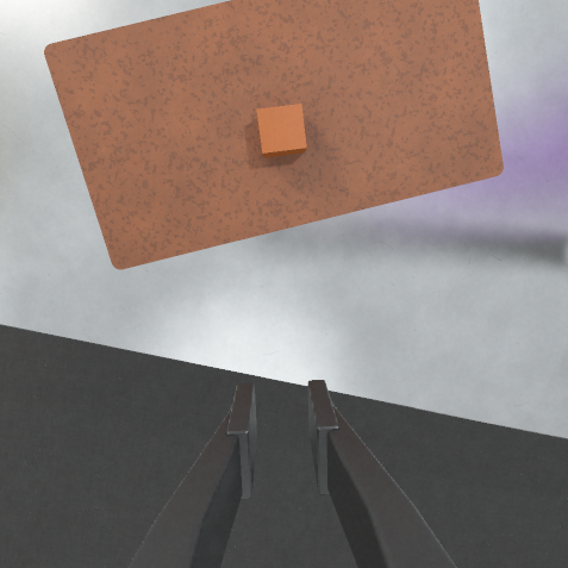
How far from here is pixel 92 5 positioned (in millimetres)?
361

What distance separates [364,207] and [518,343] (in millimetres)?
262

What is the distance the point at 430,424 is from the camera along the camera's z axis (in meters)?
1.163

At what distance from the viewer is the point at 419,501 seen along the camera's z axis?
1215 mm

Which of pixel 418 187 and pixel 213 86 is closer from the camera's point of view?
pixel 213 86

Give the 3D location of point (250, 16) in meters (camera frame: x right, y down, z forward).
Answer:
(-0.036, -0.287, 0.368)

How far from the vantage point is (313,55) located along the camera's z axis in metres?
0.377

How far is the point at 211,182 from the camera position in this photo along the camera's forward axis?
400 millimetres

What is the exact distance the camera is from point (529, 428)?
0.475m

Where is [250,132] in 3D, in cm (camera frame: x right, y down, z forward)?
(-3.7, -17.0, 39.1)

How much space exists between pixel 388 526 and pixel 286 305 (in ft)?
1.198

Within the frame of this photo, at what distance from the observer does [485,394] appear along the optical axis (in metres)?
0.463

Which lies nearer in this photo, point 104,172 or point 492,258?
point 104,172

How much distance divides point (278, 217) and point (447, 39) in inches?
10.64

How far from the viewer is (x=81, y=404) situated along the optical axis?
1105mm

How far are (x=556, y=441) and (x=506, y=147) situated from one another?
1215 mm
